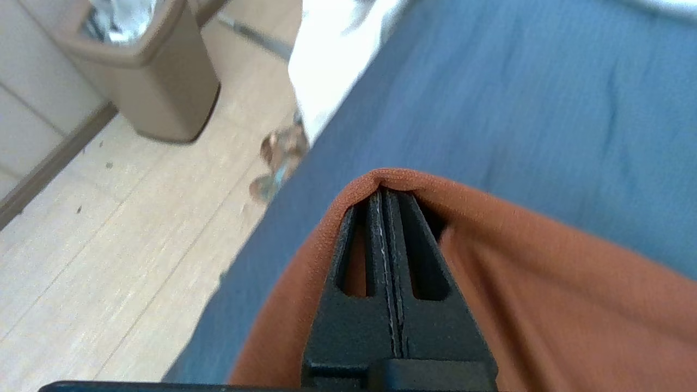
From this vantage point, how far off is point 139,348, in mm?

It's roughly 815mm from the lens.

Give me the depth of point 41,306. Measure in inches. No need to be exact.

Roughly 33in from the viewpoint.

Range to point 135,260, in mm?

The depth is 899mm.

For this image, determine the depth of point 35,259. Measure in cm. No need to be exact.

Point 35,259 sits about 89cm away.

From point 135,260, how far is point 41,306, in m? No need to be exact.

Roughly 0.22m.

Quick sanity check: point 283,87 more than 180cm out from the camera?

No.

